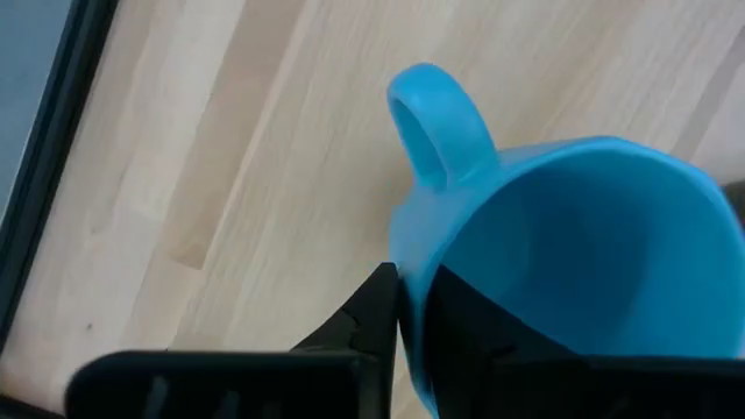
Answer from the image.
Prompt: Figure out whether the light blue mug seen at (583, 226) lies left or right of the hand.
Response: Right, that's it.

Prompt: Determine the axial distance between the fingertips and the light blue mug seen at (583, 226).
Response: About 1.9 cm, forward only.

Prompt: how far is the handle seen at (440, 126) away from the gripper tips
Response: The handle seen at (440, 126) is 4.4 cm away.

